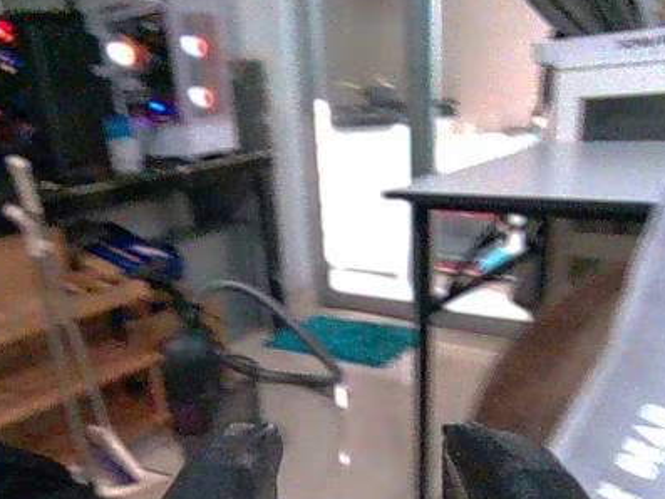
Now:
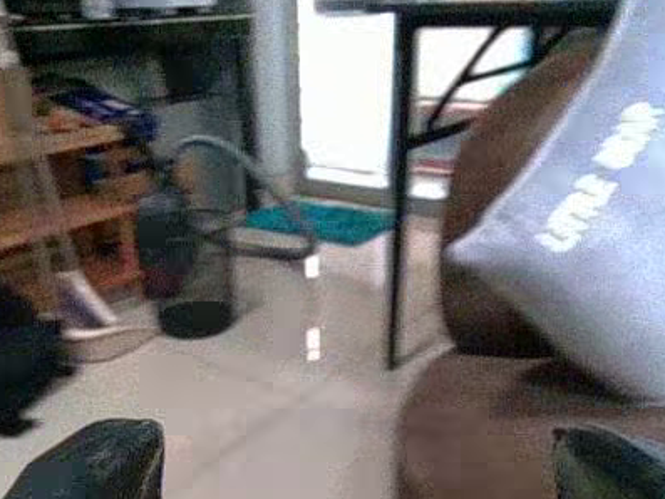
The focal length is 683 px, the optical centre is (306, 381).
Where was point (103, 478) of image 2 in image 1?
on the gripper
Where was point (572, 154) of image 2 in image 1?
[590, 459]
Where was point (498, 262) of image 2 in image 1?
out of view
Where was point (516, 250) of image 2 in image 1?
out of view
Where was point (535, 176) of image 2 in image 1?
hidden
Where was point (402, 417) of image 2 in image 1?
out of view
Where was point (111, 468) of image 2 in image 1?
on the gripper
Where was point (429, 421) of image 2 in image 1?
out of view
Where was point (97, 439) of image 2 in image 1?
on the gripper
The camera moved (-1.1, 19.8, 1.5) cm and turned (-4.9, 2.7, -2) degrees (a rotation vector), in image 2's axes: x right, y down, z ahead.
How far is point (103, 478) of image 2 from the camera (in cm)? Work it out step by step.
Same point in image 1: it moves with the camera, so can't triangulate
Depth ≈ 7.6 cm
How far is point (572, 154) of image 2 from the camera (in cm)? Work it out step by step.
Same point in image 1: (590, 459)
Lens distortion: small
With the camera's turn undone = (590, 459) rotated by (4.9, -2.7, 2) degrees = (549, 408)
Parallax in y = 408 − 154 = 254 px
Pixels from centre = 408 − 381 = 27 px
Depth = (focal length × move down − pixels from centre × move ahead) ÷ parallax = (683 × 19.8 − 27 × 1.5) ÷ 254 = (13523.4 − 40.5) ÷ 254 = 13482.9 ÷ 254 = 53.1 cm
